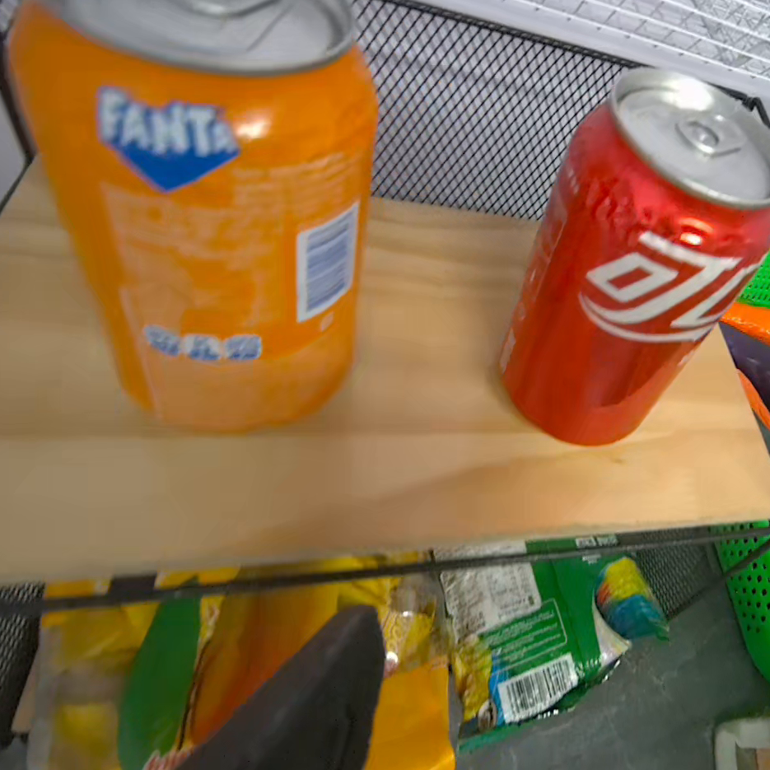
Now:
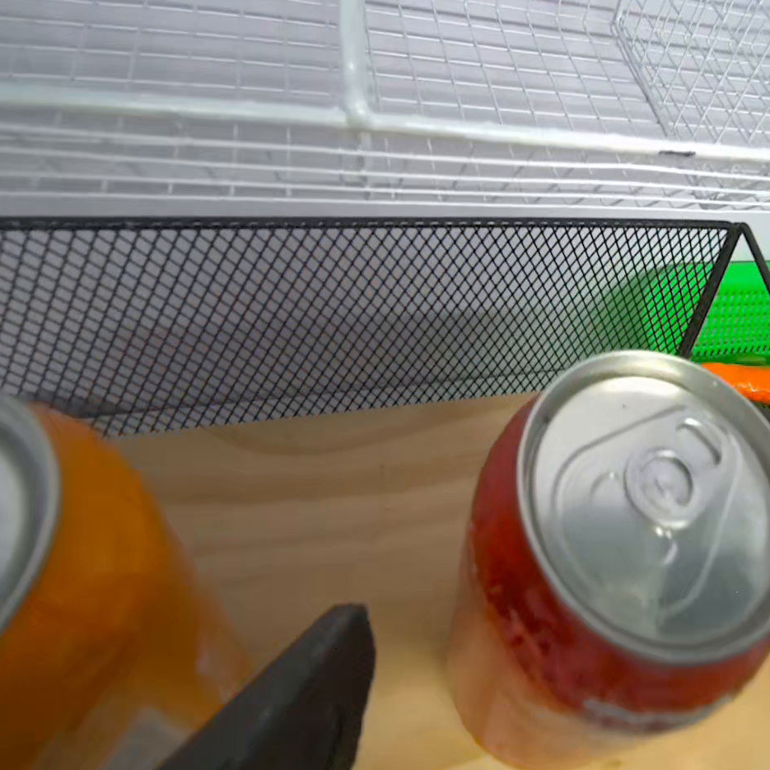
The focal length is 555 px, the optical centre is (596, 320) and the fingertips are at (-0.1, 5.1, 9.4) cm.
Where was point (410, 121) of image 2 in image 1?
out of view
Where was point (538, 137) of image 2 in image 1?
out of view
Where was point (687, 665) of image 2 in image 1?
[714, 206]
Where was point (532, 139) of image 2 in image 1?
out of view
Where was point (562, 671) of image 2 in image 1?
[633, 220]
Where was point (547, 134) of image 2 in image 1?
out of view
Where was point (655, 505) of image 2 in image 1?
[698, 136]
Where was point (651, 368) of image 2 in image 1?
[694, 90]
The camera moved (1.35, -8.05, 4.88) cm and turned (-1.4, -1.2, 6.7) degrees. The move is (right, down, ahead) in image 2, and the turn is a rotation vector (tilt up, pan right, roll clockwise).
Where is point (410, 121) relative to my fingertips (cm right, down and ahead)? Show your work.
In image 1: out of view, so can't triangulate
Depth ≈ 9.8 cm
Right of the camera ≈ -3.3 cm
Down from the camera ≈ -3.3 cm
From the fingertips = (right, down, depth) - fingertips = (-3.3, -3.3, 9.8) - (-0.1, 5.1, 9.4) = (-3.2, -8.4, 0.4) cm
Between the fingers? no
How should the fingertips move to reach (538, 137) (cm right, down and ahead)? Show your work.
In image 1: out of view, so can't triangulate
Depth ≈ 10.7 cm
Right of the camera ≈ -1.1 cm
Down from the camera ≈ -3.3 cm
From the fingertips = (right, down, depth) - fingertips = (-1.1, -3.3, 10.7) - (-0.1, 5.1, 9.4) = (-1.0, -8.4, 1.3) cm
Between the fingers? no
